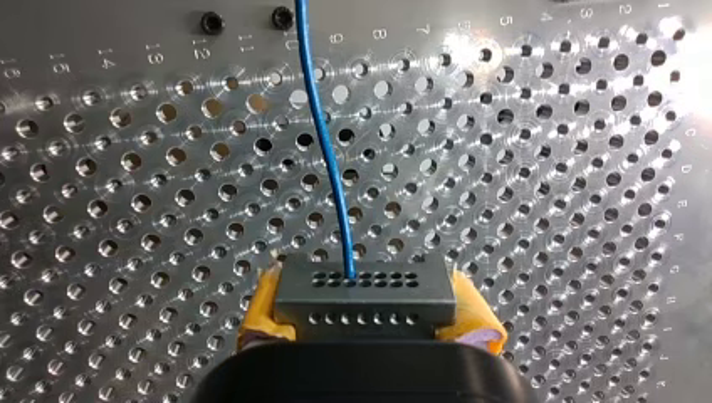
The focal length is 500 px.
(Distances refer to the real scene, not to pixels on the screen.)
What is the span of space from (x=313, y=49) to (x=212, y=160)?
0.070 metres

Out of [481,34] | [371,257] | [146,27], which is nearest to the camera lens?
[146,27]

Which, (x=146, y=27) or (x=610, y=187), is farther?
(x=610, y=187)

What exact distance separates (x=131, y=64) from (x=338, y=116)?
0.093 metres

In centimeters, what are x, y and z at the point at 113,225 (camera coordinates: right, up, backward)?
(-11.7, -0.5, -24.2)

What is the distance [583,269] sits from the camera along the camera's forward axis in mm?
287

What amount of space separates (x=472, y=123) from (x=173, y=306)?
0.178m

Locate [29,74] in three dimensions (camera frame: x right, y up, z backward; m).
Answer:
(-0.141, 0.060, -0.217)

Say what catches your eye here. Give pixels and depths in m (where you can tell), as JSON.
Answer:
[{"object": "perforated tabletop", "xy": [544, 209], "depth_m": 0.271}, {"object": "dark connector", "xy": [361, 291]}, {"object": "blue cable", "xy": [328, 151]}]

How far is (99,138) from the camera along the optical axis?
0.755ft

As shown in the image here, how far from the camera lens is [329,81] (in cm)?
23.6

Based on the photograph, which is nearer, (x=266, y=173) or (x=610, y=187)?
(x=266, y=173)

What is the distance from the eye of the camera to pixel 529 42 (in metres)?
0.243

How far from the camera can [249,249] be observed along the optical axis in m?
0.255

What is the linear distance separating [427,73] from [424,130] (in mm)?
28

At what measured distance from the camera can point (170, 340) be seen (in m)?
0.265

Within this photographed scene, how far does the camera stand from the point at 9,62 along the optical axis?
21.4 cm

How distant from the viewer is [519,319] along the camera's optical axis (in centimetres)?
29.1
